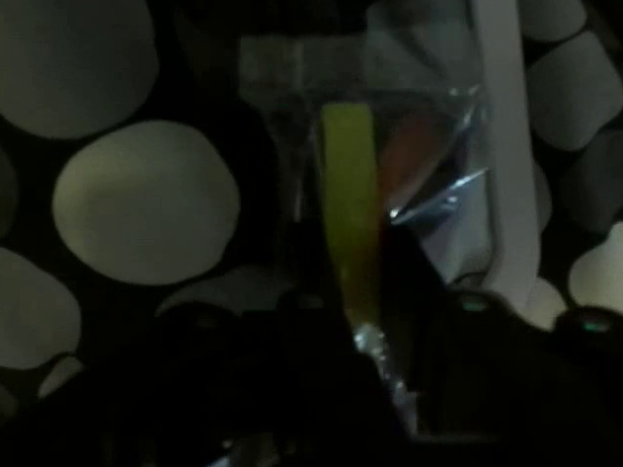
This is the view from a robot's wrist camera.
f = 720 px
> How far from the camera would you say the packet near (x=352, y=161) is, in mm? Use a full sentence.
Measured from the camera, the packet near (x=352, y=161) is 164 mm away.
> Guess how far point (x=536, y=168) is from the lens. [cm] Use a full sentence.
The distance from the camera to point (x=536, y=168) is 20.1 cm.
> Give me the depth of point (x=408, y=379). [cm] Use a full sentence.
Point (x=408, y=379) has a depth from the camera of 15.0 cm.
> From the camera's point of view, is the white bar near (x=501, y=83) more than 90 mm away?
Yes
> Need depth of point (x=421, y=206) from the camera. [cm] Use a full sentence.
The estimated depth of point (x=421, y=206) from the camera is 18.8 cm.
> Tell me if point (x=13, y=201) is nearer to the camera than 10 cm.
No
